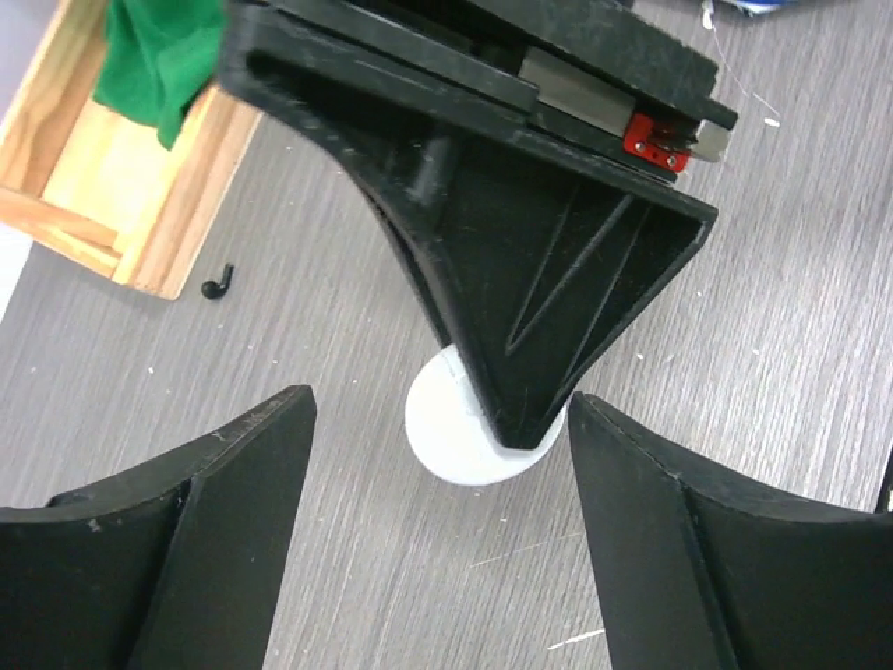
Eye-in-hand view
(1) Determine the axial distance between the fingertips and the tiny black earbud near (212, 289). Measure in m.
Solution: Something like 0.216 metres.
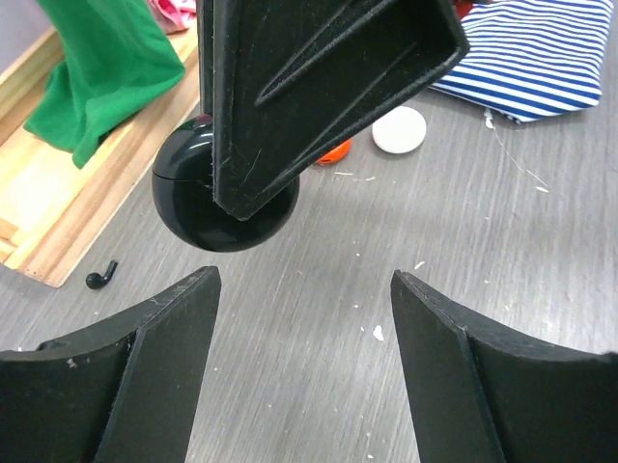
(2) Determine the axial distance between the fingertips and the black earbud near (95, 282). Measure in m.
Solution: Something like 0.101 metres.
